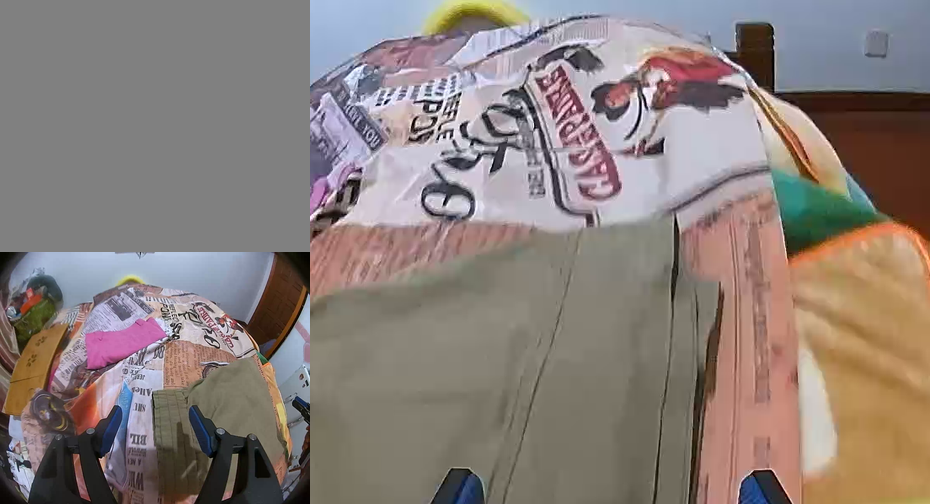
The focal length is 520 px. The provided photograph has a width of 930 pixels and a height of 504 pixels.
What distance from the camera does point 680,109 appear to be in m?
0.450

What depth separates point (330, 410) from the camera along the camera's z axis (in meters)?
0.224

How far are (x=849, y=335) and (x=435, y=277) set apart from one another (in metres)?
0.252

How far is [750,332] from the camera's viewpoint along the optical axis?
0.286 meters

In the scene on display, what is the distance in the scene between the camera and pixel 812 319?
0.930 ft

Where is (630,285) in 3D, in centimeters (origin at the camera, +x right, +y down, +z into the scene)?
(0.6, 1.9, 29.8)

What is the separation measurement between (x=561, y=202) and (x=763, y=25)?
69.6 centimetres

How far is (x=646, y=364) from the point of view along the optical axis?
0.244m

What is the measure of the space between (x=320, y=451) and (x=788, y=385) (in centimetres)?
23.8

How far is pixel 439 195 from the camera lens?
0.413m

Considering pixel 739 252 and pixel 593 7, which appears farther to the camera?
pixel 593 7

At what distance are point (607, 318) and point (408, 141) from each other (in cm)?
45.7

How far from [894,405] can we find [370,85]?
0.750m

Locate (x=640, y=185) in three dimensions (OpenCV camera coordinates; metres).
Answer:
(0.017, -0.054, 0.422)

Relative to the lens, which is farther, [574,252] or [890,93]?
[890,93]

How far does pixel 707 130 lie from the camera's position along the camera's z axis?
0.426 m

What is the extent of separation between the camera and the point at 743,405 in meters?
0.250

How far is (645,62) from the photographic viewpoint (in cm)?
52.6

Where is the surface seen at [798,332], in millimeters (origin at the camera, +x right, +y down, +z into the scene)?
(101, 42, 278)

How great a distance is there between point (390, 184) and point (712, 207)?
279 millimetres

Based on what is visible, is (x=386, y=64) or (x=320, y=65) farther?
(x=320, y=65)

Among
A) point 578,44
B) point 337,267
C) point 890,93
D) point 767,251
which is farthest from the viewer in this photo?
point 890,93

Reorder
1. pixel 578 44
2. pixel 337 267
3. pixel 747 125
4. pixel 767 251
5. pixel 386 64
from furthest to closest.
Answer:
pixel 386 64 → pixel 578 44 → pixel 747 125 → pixel 337 267 → pixel 767 251
